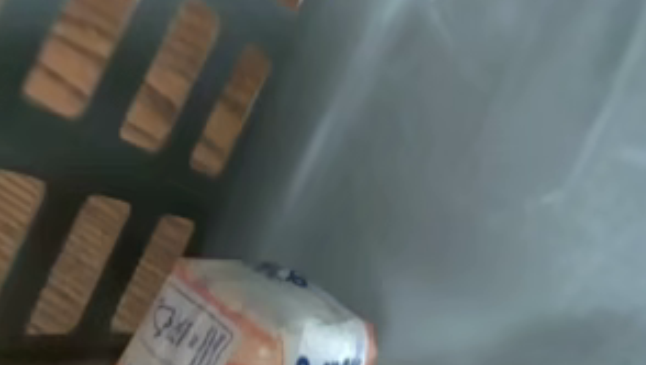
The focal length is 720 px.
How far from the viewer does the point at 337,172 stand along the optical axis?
0.160 metres

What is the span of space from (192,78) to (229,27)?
1.2 cm

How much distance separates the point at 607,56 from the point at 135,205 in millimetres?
100

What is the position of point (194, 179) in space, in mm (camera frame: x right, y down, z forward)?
(-25, -1, 138)

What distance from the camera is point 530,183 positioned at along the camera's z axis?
5.98 inches

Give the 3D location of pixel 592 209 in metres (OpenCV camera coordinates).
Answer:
(0.055, 0.006, 0.148)

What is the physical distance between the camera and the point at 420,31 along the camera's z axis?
161mm

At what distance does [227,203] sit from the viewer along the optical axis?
0.152m

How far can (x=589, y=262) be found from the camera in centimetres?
14.7

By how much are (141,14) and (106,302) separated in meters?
0.054

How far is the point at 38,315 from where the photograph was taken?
11.3cm

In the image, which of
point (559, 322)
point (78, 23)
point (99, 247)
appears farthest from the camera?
point (559, 322)

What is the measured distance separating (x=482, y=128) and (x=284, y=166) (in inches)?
1.70

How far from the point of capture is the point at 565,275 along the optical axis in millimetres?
148

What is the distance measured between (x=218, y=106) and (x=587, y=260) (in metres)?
0.080

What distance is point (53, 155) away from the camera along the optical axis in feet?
0.336

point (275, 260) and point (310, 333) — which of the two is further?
point (275, 260)

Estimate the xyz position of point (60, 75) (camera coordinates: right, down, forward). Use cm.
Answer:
(-3.6, -1.5, 9.7)

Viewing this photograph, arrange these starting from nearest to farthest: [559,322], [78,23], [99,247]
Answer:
[78,23]
[99,247]
[559,322]

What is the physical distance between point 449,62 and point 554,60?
0.071 feet

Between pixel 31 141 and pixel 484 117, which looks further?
pixel 484 117

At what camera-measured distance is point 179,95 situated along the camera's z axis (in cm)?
12.3

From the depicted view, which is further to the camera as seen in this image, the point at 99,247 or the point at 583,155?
the point at 583,155
